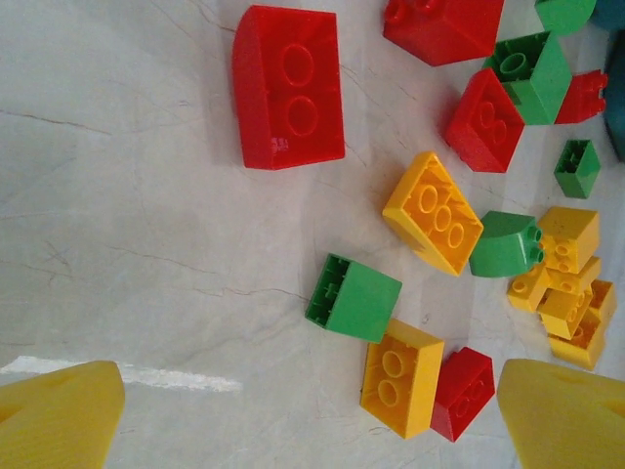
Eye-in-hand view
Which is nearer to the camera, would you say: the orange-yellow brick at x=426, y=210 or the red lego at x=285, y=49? the red lego
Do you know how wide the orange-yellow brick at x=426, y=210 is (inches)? approx. 1.4 in
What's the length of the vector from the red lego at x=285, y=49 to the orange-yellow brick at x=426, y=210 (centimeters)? approx. 9.7 cm
